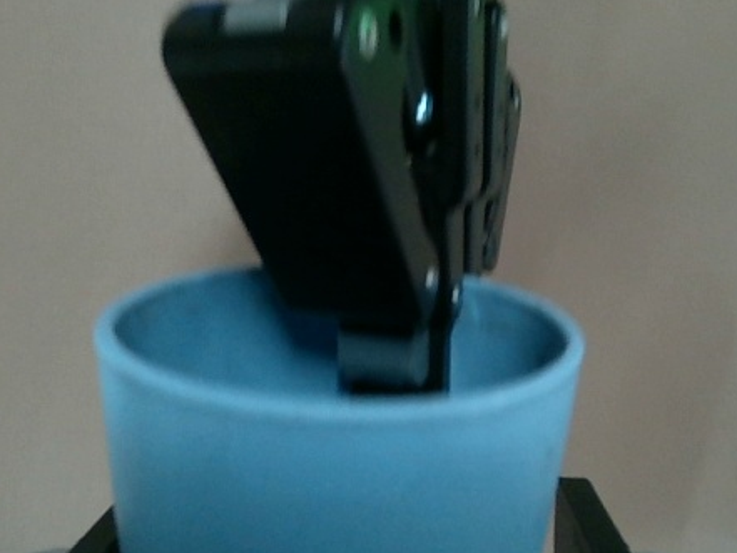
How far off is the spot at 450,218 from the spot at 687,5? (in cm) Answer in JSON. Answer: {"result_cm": 44.1}
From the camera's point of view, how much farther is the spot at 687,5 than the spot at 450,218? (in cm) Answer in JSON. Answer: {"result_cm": 32.9}
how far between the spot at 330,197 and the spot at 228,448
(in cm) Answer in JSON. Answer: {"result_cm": 5.1}
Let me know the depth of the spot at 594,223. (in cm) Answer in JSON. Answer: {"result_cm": 47.7}
